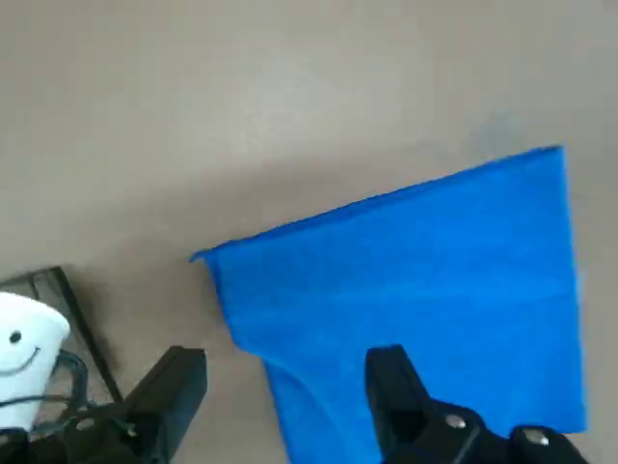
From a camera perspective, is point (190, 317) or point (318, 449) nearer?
point (190, 317)

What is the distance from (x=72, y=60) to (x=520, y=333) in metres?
0.534

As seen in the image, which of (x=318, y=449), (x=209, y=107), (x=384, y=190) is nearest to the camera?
(x=209, y=107)

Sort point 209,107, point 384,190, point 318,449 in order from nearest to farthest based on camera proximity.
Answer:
point 209,107 → point 384,190 → point 318,449

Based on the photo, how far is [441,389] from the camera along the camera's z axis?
432 millimetres

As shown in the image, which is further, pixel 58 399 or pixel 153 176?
pixel 58 399

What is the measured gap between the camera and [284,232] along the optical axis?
376mm

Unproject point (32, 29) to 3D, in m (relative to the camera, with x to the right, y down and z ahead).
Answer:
(-0.241, -0.178, 0.320)

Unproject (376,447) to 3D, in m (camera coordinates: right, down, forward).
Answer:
(0.076, 0.252, 0.443)

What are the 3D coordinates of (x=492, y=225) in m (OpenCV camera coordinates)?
(0.191, -0.011, 0.393)

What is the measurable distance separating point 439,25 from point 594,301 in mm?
354

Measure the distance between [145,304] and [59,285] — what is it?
8.1 cm

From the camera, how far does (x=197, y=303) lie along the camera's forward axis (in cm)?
38.9

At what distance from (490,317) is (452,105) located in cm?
23.4

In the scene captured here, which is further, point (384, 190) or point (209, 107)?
point (384, 190)

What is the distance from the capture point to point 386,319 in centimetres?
40.5

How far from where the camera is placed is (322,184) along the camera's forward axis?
0.373 m

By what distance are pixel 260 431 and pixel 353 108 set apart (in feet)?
1.212

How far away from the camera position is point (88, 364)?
1.261 feet

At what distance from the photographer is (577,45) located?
36.8cm

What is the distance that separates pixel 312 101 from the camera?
35.5 cm

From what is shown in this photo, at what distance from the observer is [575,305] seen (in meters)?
0.426

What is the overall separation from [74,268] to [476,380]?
454 millimetres
